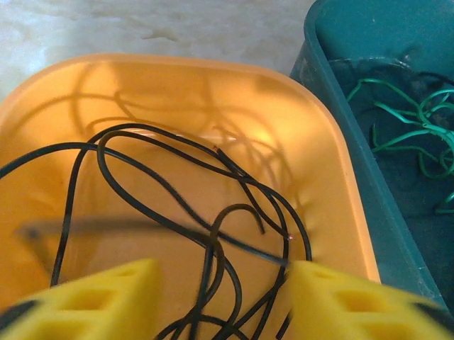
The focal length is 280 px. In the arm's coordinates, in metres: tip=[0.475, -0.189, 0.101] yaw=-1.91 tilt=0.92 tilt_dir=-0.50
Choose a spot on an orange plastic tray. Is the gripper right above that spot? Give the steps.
Orange plastic tray: pixel (347, 205)
Going straight down, the gripper lands at: (197, 287)
Gap right in the picture ≈ 0.063 m
Gap up in the picture ≈ 0.033 m
Picture right, in the arm's axes = (cos(yaw), sin(yaw)) = (cos(-1.91), sin(-1.91)) = (-0.333, -0.943)
Picture up, in the arm's axes = (-sin(yaw), cos(yaw)) = (0.943, -0.333)
Move = gap right · picture right + gap up · picture up = 0.063 · (-0.333, -0.943) + 0.033 · (0.943, -0.333) = (0.010, -0.070) m
Goal = tip + move = (0.475, -0.189) + (0.010, -0.070) = (0.485, -0.259) m
Length of the move = √(0.010² + (-0.070)²) = 0.071 m
Lined up (within 0.02 m)? 0.071 ≥ 0.02, so no
